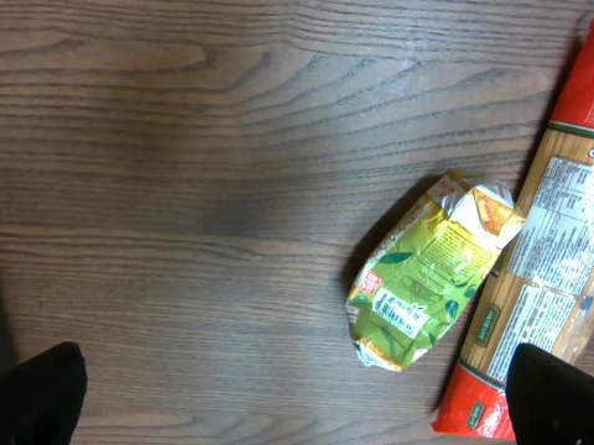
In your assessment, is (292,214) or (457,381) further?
(457,381)

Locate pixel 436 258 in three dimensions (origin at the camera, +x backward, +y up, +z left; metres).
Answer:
(-0.244, -0.022, -0.084)

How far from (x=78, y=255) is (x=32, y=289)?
4.9cm

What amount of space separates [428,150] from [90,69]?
0.729 ft

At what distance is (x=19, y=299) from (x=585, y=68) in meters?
0.413

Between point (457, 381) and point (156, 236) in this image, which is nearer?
point (156, 236)

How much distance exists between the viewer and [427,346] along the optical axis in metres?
0.265

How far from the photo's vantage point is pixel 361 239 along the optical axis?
0.944 feet

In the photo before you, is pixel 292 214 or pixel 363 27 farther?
pixel 292 214

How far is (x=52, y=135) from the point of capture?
0.260 m

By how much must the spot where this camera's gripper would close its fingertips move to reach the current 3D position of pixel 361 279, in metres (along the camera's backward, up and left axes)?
(-0.172, -0.004, -0.045)

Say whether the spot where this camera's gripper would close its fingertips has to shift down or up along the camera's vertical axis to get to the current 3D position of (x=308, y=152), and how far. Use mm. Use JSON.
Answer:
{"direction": "up", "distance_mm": 80}

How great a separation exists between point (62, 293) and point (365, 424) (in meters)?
0.268

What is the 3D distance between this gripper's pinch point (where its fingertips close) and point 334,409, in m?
0.274

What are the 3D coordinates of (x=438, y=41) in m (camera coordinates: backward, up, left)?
(-0.246, 0.111, -0.087)

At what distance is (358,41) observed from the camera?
24.5cm

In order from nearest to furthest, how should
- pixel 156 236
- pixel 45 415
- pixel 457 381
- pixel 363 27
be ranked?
1. pixel 45 415
2. pixel 363 27
3. pixel 156 236
4. pixel 457 381

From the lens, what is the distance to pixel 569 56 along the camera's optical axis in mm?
250

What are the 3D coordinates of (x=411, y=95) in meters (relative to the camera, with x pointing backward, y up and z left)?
(-0.256, 0.081, -0.073)

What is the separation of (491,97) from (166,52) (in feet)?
0.677

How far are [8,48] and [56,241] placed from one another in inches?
5.04

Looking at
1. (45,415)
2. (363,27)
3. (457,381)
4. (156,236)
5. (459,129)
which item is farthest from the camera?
(457,381)

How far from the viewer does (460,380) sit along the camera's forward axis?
0.313 meters

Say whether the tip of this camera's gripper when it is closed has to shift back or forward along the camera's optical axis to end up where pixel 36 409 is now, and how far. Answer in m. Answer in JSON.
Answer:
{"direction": "back", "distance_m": 0.018}

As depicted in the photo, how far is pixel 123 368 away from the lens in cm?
32.0

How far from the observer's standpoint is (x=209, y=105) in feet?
0.840

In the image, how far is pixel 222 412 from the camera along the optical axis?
1.102 feet
